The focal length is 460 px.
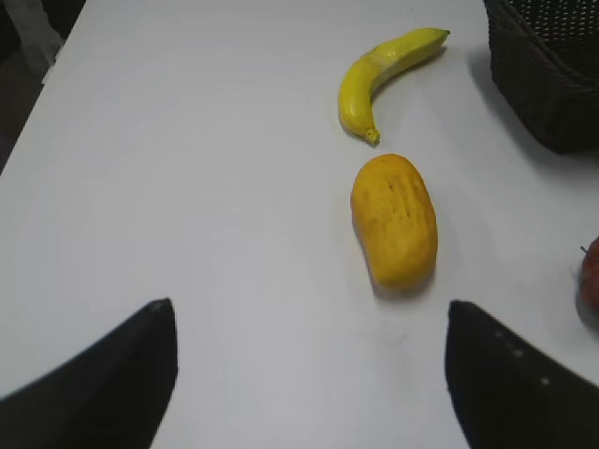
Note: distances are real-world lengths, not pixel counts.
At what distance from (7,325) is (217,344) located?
17.5cm

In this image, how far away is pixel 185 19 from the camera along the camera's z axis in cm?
62.6

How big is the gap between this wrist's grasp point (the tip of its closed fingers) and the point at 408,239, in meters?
0.228

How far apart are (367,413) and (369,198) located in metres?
0.154

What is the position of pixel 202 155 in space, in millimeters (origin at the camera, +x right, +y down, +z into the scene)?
(-98, -54, 466)

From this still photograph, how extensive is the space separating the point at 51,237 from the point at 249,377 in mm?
232

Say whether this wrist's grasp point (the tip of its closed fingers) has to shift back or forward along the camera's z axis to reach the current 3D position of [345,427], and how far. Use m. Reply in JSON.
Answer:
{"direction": "forward", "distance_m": 0.183}

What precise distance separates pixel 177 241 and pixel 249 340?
11.5 centimetres

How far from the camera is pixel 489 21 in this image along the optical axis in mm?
450

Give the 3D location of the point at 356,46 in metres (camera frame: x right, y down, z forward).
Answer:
(0.068, -0.195, 0.553)

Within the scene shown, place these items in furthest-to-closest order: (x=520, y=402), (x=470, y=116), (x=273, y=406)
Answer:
(x=470, y=116) > (x=273, y=406) > (x=520, y=402)

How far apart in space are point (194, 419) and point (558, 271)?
0.290 metres

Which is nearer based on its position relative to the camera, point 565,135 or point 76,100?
point 565,135

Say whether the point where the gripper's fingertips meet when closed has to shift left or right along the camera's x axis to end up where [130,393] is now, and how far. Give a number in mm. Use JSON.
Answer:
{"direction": "left", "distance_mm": 37}

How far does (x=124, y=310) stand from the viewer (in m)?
0.370

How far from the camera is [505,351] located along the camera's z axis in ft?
0.295

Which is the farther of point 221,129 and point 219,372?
point 221,129

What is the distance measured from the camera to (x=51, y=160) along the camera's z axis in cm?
48.4

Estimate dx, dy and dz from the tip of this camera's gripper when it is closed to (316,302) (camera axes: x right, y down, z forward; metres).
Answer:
(0.011, 0.041, 0.237)

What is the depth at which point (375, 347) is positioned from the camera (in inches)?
13.11

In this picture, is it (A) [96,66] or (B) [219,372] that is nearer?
(B) [219,372]

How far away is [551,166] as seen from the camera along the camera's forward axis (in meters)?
0.420

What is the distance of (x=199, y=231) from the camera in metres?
0.409

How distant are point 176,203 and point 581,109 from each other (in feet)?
1.170

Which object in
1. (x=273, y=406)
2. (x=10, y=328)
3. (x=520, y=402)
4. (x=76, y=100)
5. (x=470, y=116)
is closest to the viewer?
(x=520, y=402)

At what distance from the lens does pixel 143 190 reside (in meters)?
0.445

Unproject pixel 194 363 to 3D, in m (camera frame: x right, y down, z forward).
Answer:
(-0.077, 0.113, 0.339)
